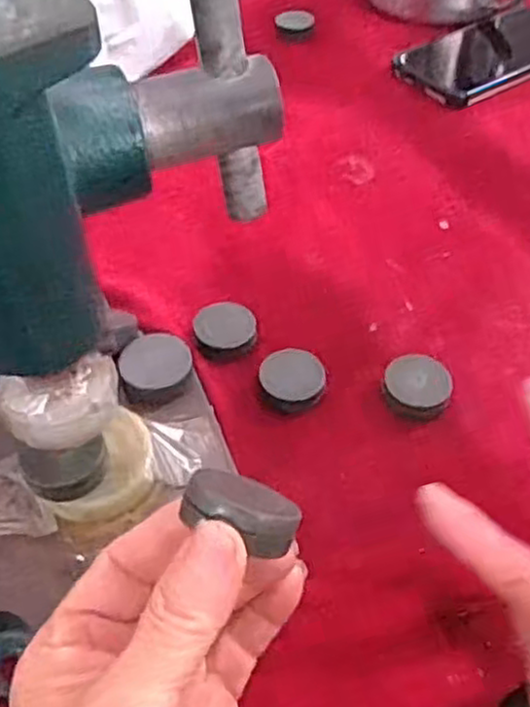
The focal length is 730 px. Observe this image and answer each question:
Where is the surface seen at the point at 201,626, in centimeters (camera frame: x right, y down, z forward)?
(-1.6, 6.9, 18.4)

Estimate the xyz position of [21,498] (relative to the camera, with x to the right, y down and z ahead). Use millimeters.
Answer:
(-99, 59, 296)

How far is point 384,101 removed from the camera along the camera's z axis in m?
0.556

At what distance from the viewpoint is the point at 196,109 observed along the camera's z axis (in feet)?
0.697

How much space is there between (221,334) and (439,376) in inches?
4.47

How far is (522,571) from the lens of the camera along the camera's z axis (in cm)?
25.2

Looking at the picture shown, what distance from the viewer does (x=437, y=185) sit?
490mm

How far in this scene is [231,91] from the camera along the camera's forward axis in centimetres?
21.5

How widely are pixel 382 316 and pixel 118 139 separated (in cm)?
23.1

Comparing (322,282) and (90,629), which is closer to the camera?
(90,629)

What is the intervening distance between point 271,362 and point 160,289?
0.089 meters

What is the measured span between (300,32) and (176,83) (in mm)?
450

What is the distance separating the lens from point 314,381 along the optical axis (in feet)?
1.186

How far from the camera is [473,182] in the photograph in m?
0.496

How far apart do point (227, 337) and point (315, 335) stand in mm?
48

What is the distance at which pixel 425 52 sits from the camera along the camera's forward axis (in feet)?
2.247

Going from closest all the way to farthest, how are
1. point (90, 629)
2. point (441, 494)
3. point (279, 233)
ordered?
point (90, 629) → point (441, 494) → point (279, 233)

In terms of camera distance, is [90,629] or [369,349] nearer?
[90,629]

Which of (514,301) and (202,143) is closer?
(202,143)

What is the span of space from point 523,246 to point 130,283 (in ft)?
0.786

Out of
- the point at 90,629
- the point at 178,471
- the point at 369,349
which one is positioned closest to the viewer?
the point at 90,629

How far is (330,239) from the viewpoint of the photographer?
1.470ft

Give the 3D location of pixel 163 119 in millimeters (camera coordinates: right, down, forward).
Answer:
(-29, -68, 211)
